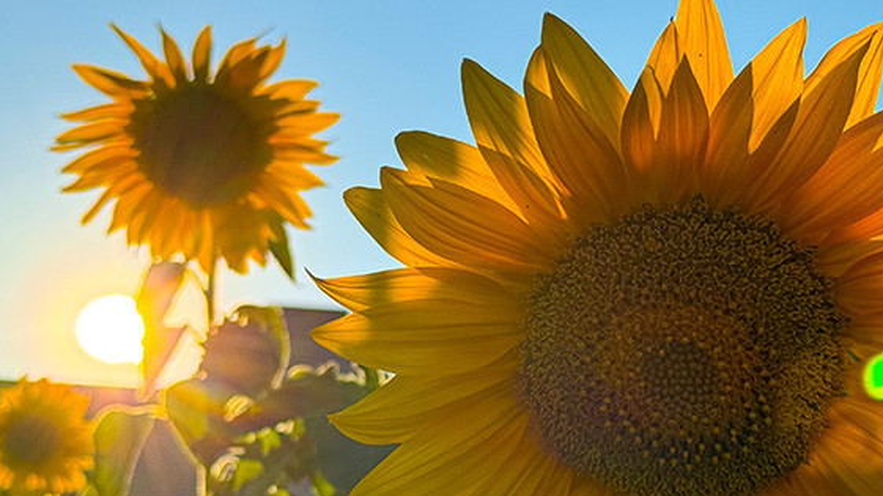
- Tell me the distance from the camera to the spot at x=647, y=227. Answer in cm. Answer in JSON.
- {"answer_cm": 39.5}
- Checking: how far is the sunflower at x=199, y=151 from my camera right now (cm)? Answer in JSON.
- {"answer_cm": 74.1}
- Report the point-to-point distance between the large sunflower at x=687, y=344 and the sunflower at x=199, y=151. Answer in cm. Answer in JSON.
- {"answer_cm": 44.2}
- Depth to the large sunflower at x=687, y=344, please. Answer in cm. Answer in JSON.
- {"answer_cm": 39.3}
- how far away is the sunflower center disc at x=682, y=356 from the camera in this shot
Answer in cm. Answer in JSON.
- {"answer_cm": 39.4}
- Is the spot at x=685, y=192 set back farther from the camera than the spot at x=219, y=139? Answer in JSON.
- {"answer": false}
- Please give distance of the spot at x=685, y=192 from the sunflower center disc at x=682, y=356. Answer in cm. Answer in JSON.
- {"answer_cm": 5.4}
- What's the camera depth reading for the spot at x=554, y=470 (cm)? Answer in JSON.
- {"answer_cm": 42.2}
